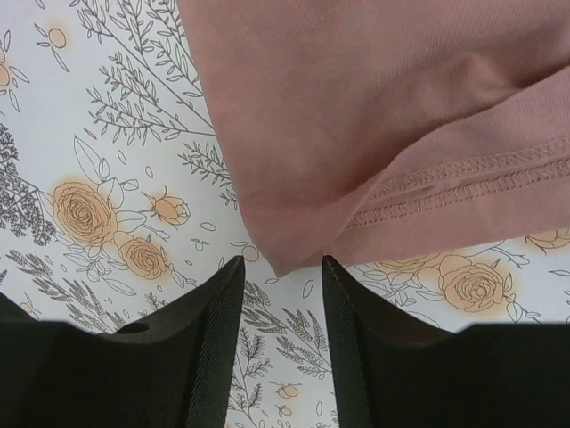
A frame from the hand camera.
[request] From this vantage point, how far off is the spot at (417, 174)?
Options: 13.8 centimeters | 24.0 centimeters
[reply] 13.8 centimeters
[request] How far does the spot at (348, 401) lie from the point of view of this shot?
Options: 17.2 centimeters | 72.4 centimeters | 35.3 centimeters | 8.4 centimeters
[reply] 8.4 centimeters
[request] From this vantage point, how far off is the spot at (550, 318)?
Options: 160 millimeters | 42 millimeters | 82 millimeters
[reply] 160 millimeters
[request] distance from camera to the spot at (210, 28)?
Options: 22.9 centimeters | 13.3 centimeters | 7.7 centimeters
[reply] 13.3 centimeters
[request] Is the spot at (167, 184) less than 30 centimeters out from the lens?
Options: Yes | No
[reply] Yes
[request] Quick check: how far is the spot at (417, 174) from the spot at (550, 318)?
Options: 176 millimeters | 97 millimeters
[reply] 97 millimeters
